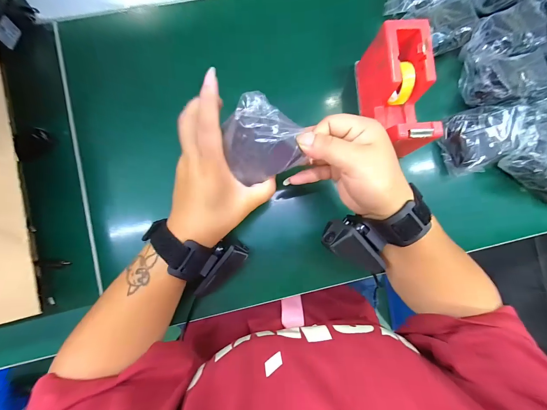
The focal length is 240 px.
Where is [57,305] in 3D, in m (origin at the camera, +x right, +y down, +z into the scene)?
(-0.242, 0.113, 0.275)

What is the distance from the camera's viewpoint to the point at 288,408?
172mm

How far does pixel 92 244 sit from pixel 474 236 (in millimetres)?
537

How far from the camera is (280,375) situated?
7.75 inches

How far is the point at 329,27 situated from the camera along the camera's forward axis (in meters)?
0.36

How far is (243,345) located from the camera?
22.7cm

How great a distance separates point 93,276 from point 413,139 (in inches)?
15.12

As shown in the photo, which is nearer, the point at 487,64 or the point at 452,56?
the point at 487,64

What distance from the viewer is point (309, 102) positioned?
39.2cm

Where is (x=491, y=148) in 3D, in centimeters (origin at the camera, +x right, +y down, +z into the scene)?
(25.9, -6.8, 29.2)

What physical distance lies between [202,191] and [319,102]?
10.81 inches

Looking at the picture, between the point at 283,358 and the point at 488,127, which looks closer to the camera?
the point at 283,358

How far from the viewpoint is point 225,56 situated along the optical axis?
355mm

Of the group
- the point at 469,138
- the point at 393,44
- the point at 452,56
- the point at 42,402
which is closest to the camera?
the point at 42,402

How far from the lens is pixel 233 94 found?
371 millimetres

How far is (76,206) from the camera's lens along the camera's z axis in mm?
285

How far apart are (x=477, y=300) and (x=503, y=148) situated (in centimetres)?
18.3

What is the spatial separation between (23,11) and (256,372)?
1.535ft

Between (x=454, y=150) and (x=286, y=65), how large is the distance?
264 millimetres

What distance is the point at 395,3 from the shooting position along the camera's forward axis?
1.052 feet

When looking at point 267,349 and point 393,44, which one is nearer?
point 267,349

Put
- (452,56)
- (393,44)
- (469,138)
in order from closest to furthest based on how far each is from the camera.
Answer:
(393,44) < (469,138) < (452,56)

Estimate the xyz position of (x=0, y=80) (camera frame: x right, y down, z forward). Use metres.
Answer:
(-0.264, -0.120, 0.237)
